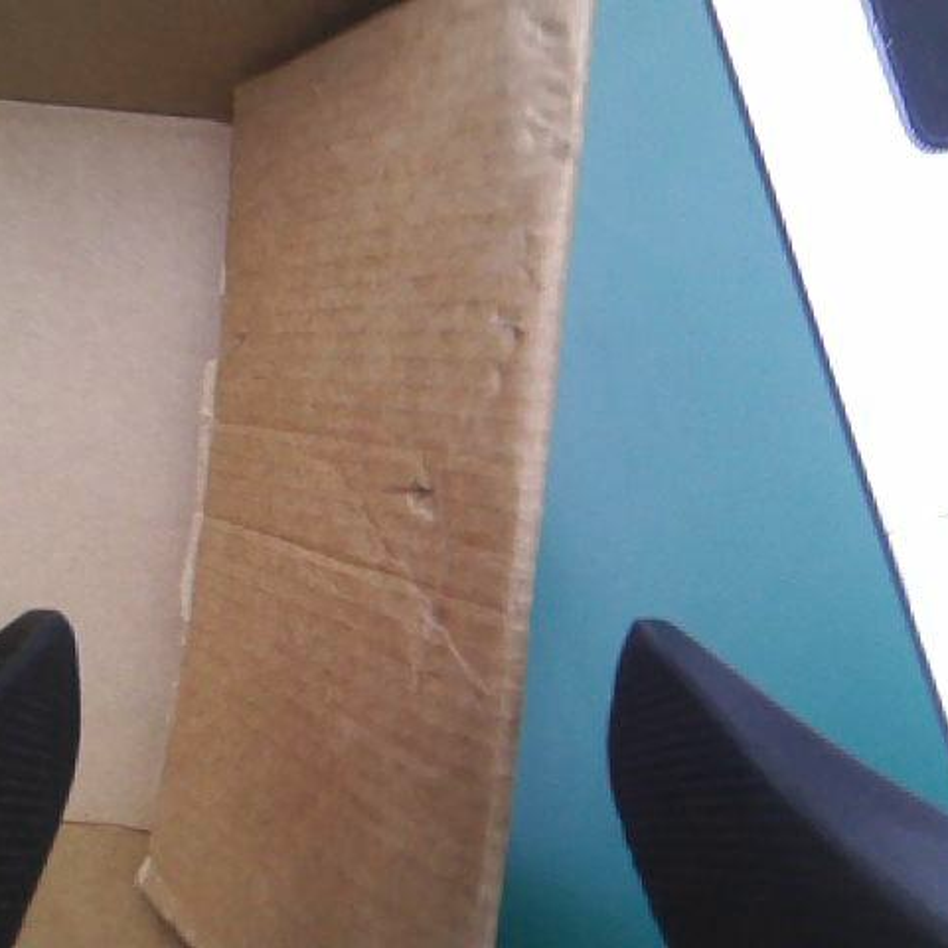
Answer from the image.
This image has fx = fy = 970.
Side offset from my fingertips to the box at x=6, y=386? -> 8.5 cm left, roughly.
How far am I from the teal-green cover at x=708, y=504, measured at the fingertips? -> About 15.9 cm.
The box at x=6, y=386 — how far ahead of the fingertips along the approach axis? -> The box at x=6, y=386: 13.3 cm.
